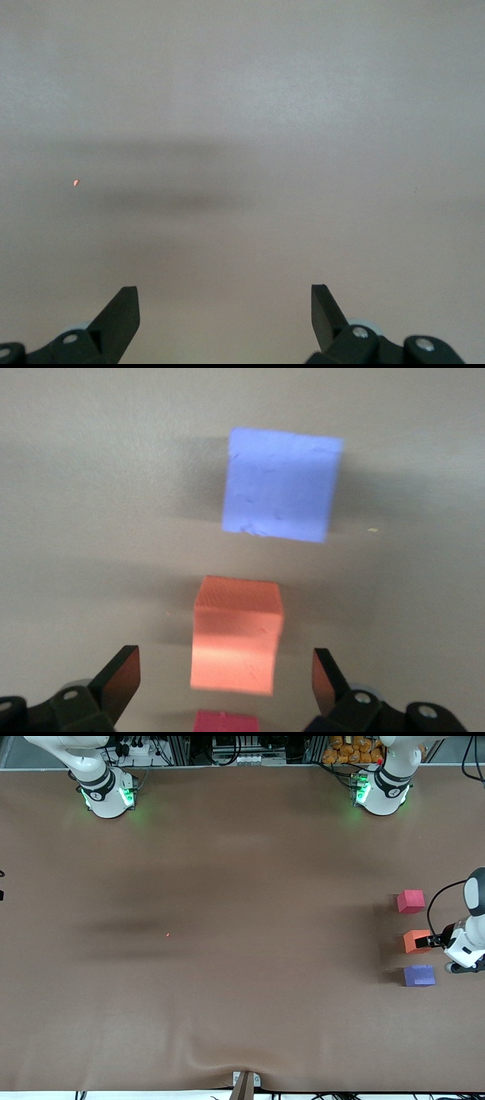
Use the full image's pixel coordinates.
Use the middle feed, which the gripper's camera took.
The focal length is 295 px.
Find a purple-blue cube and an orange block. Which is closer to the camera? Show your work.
Purple-blue cube: at (282, 486), depth ≈ 16.8 cm
Orange block: at (236, 634), depth ≈ 19.5 cm
Compare the depths: 16.8 < 19.5
Answer: purple-blue cube
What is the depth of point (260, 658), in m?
0.200
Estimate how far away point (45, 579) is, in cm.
24.7
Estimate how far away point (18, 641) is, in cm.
26.4
